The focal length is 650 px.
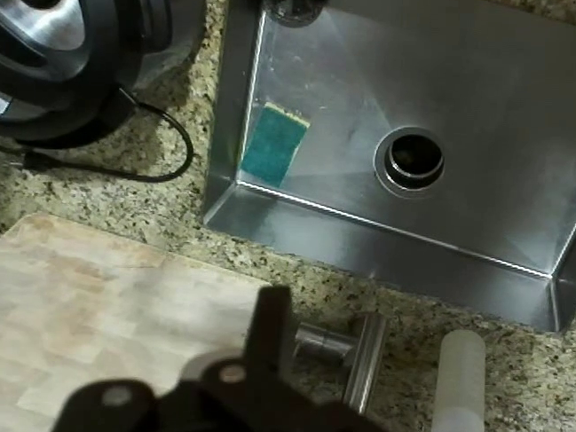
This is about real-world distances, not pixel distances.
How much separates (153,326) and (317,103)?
1.252ft

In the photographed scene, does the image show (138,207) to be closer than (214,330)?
No

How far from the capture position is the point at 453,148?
2.983ft

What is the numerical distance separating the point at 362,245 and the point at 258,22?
0.340 metres

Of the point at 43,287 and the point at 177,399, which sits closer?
the point at 177,399

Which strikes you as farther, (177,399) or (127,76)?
(127,76)

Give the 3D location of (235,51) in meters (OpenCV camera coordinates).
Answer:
(-0.063, -0.204, 0.829)

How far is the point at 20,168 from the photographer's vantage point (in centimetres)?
94.8

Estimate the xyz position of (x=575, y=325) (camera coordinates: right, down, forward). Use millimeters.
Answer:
(379, 145, 822)

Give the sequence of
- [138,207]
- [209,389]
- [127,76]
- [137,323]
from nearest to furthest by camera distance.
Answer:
[209,389], [127,76], [137,323], [138,207]

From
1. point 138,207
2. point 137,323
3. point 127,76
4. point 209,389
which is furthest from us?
point 138,207

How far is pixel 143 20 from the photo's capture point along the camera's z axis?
0.573m

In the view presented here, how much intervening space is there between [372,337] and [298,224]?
39.3 centimetres

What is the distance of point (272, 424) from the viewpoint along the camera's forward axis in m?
0.096

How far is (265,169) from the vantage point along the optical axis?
3.283ft

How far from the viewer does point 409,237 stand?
0.989m

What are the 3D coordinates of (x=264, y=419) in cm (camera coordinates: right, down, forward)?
(-0.4, 3.2, 10.1)

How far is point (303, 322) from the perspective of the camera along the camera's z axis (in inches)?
35.19

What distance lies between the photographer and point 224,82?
82.3 cm

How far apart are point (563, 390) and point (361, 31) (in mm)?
569

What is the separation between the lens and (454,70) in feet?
2.800

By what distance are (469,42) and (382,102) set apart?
0.143 meters

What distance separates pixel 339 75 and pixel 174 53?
11.40 inches
